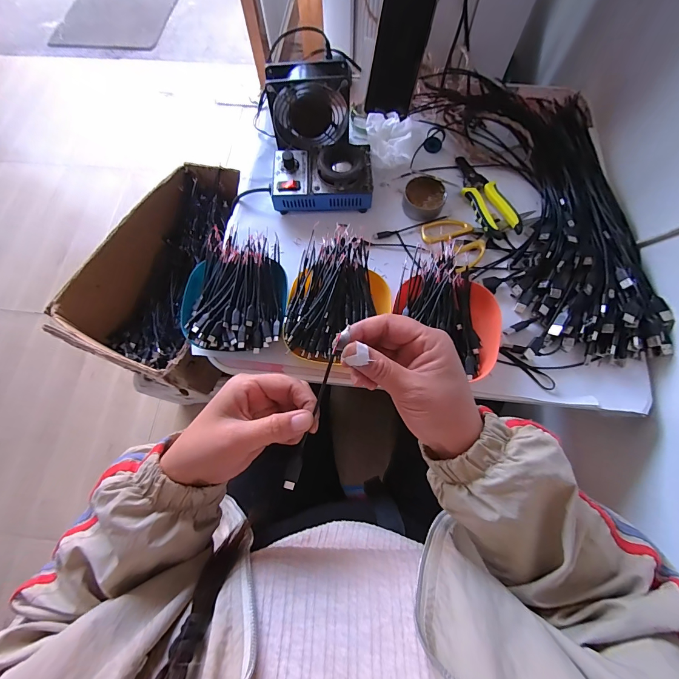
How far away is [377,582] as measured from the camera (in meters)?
0.259

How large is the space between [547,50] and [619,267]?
0.661 m

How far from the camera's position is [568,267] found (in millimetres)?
470

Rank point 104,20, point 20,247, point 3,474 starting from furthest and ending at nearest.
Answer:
point 104,20 → point 20,247 → point 3,474

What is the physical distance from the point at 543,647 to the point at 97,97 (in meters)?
1.867

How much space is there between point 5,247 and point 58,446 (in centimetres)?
69.4

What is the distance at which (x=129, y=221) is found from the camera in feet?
2.285

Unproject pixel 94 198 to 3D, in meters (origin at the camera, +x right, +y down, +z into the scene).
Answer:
(-0.856, -0.492, 1.189)

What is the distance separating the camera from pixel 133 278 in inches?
29.20

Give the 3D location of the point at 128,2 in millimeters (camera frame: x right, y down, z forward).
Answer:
(-946, -1508, 1525)

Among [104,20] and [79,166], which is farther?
[104,20]

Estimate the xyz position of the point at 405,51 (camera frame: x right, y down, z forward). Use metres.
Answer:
(0.102, -0.442, 0.522)

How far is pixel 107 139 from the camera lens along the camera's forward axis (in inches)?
49.18

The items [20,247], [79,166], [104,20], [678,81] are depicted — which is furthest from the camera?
[104,20]

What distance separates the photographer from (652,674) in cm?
20.6

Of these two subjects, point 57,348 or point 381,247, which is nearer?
point 381,247

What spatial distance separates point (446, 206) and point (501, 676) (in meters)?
0.530

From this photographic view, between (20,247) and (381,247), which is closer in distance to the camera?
(381,247)

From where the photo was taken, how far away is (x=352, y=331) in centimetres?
25.8

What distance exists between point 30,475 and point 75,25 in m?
1.884

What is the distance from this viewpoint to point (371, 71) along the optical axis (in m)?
0.538

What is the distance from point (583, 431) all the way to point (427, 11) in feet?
2.293

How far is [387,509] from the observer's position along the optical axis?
43.0 cm
